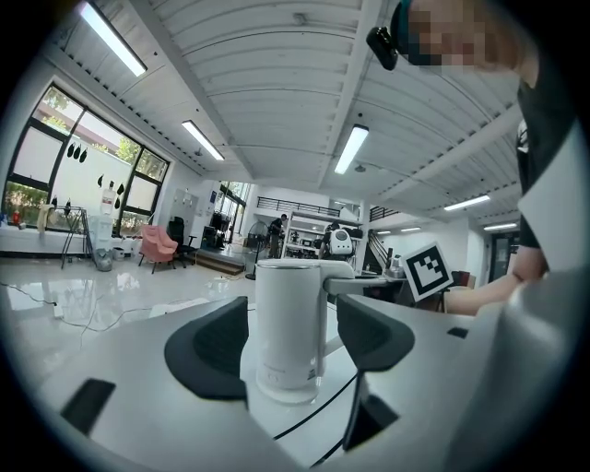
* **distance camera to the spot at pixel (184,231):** 323.3 centimeters
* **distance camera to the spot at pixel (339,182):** 355.2 centimeters
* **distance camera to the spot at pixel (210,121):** 166.2 centimeters
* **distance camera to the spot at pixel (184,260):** 312.7 centimeters
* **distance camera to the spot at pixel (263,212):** 535.1 centimeters
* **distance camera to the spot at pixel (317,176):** 342.6 centimeters
